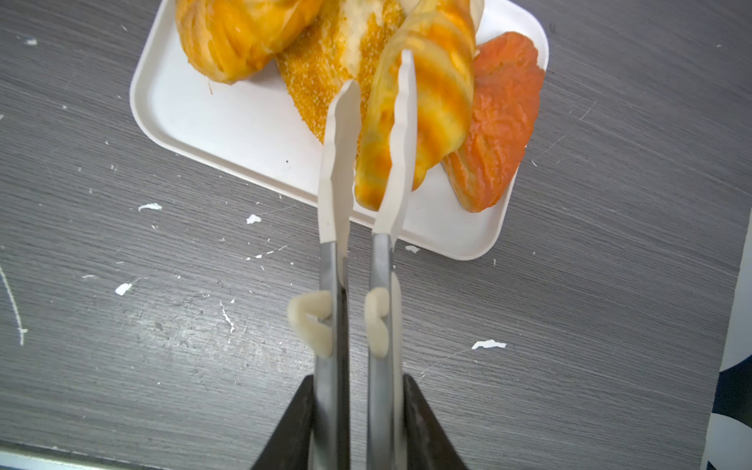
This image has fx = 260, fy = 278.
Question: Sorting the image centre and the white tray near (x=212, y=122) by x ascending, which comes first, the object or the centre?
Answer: the object

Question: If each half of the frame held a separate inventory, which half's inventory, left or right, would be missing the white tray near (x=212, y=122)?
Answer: right

